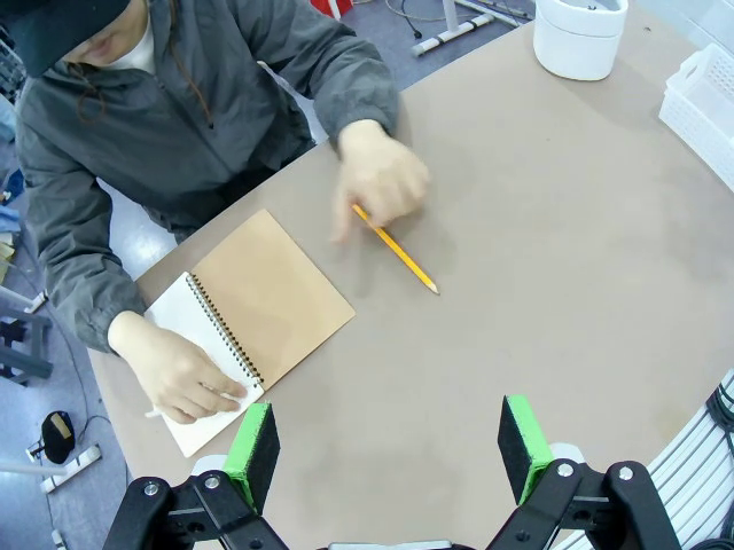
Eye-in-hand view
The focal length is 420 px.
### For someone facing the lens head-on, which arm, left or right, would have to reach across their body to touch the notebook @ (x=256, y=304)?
left

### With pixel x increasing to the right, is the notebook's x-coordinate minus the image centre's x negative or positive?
negative

